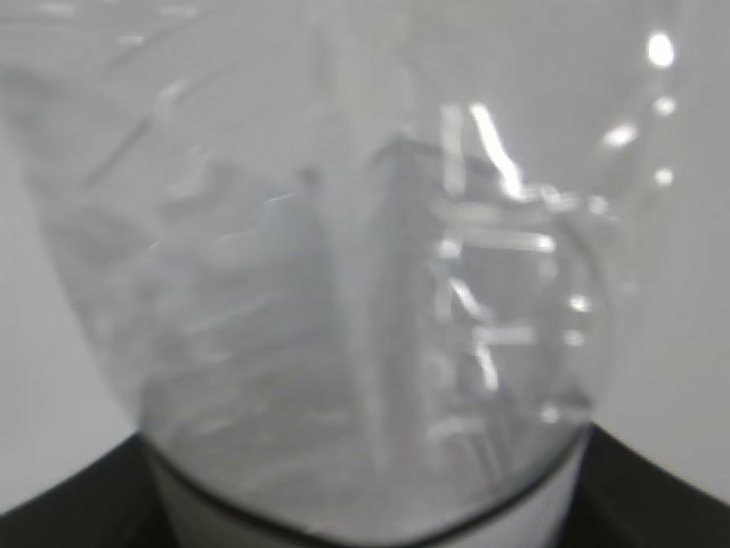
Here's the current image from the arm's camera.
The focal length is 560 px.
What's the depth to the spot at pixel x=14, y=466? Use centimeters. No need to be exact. Close to 32 cm.
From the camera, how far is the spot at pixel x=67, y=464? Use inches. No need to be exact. About 14 in.
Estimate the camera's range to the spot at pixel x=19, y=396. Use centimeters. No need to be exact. About 33 cm.
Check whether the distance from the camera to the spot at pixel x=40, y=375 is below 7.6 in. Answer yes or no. no
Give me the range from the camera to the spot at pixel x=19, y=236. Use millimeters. Approximately 344 mm.
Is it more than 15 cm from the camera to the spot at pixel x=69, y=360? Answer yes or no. yes
